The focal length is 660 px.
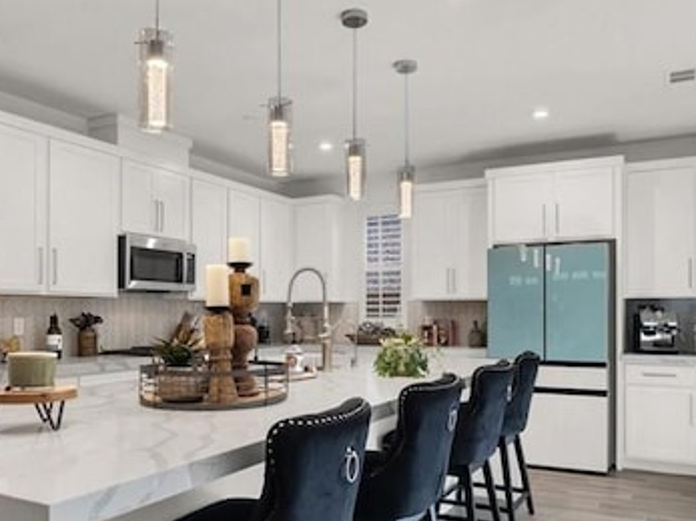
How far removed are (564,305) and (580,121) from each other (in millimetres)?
1403

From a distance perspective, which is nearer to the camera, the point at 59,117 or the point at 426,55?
the point at 426,55

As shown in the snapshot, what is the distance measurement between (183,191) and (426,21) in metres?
2.67

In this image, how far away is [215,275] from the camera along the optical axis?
205 centimetres

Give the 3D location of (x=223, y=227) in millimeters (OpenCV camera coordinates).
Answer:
(-1080, -276, 5708)

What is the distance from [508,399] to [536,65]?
6.48ft

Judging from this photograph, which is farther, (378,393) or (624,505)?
(624,505)

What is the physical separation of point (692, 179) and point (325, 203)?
3236mm

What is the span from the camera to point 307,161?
6.25m

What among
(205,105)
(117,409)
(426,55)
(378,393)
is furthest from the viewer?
(205,105)

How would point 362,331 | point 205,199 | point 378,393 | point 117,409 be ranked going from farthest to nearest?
1. point 362,331
2. point 205,199
3. point 378,393
4. point 117,409

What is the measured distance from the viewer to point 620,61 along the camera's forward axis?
386 cm

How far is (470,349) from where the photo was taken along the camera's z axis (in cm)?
607

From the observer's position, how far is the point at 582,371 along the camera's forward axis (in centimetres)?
507

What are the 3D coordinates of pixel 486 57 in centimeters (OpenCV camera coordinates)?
(77, -113, 377)

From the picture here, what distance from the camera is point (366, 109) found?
469cm

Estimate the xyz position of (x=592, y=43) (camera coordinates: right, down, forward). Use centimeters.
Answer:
(130, -114, 360)

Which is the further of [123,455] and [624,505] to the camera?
[624,505]

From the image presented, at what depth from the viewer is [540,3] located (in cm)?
315

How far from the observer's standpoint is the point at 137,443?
1.50 metres

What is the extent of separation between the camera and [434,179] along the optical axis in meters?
6.47

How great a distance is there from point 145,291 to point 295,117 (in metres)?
1.69

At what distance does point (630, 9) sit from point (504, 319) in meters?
2.76
